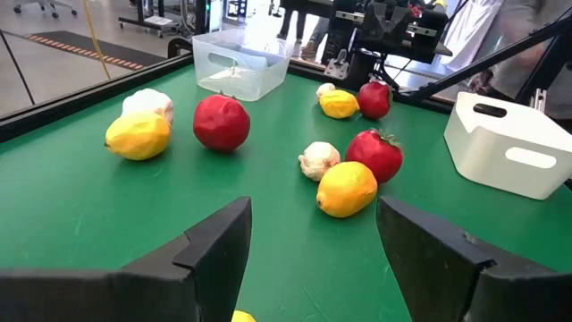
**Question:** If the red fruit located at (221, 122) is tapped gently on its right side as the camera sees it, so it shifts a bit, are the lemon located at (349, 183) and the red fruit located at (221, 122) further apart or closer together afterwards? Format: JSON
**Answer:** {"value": "further apart"}

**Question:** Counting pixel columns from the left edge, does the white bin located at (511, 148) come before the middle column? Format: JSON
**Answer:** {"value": "no"}

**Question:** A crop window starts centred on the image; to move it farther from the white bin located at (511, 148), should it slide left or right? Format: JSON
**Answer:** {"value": "left"}

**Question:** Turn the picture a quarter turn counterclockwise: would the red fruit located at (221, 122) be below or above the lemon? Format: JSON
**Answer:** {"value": "below"}

